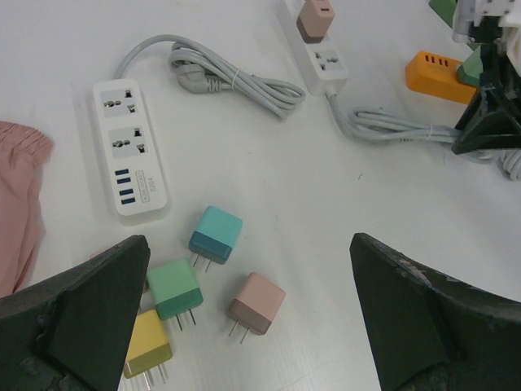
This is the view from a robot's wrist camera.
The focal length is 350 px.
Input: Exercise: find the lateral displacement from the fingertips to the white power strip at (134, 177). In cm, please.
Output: The TCP must translate sideways to align with the white power strip at (134, 177), by 11.3 cm left.
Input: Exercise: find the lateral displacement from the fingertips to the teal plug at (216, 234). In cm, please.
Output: The TCP must translate sideways to align with the teal plug at (216, 234), by 3.4 cm left.
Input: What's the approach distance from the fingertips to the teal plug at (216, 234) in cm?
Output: Counting only the direction the gripper points, the teal plug at (216, 234) is ahead of the jaw tips by 10.9 cm.
